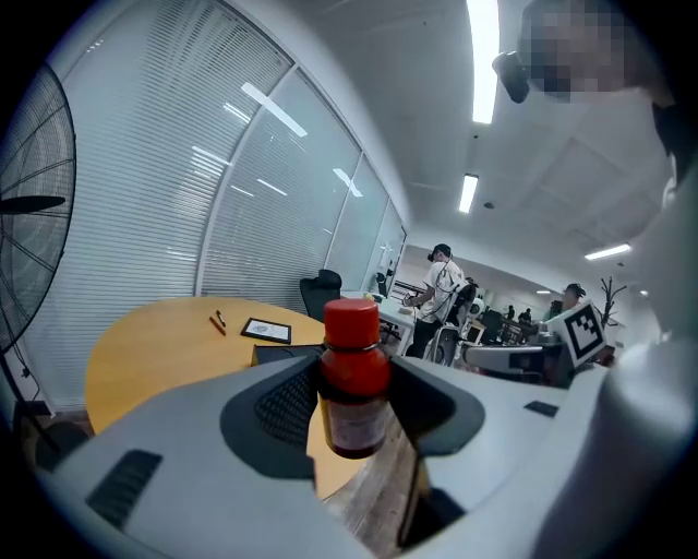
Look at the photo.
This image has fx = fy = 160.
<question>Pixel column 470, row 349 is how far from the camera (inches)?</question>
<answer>The depth is 7.4 in.</answer>
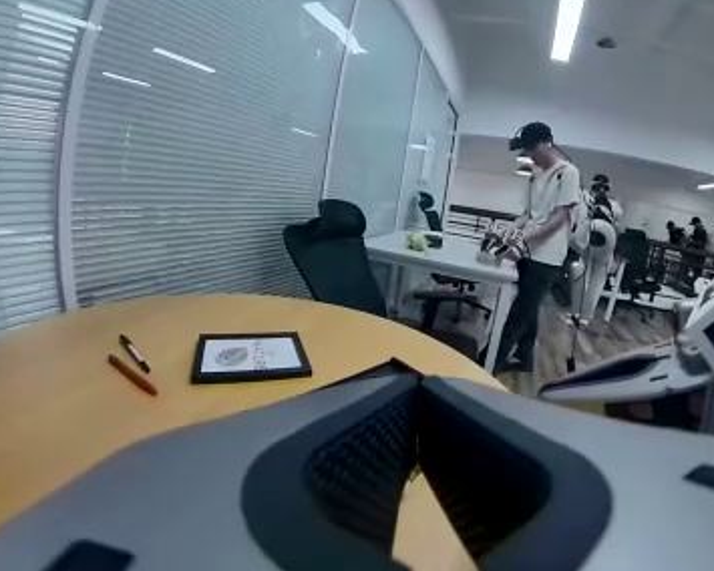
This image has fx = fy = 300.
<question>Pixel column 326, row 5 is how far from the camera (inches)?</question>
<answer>The depth is 40.5 in.</answer>
